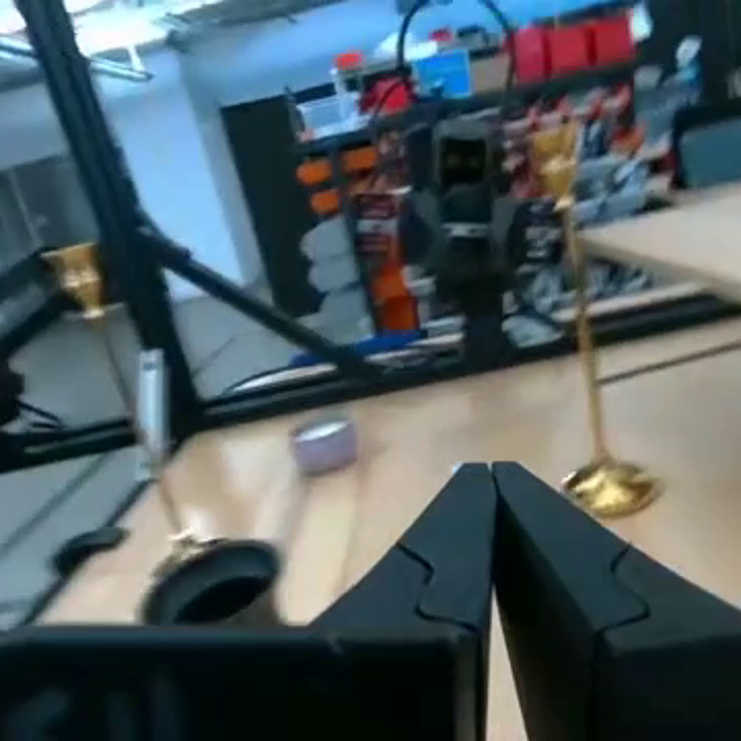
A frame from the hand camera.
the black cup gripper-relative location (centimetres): 5.7 to the left; 4.4 down; 2.8 forward
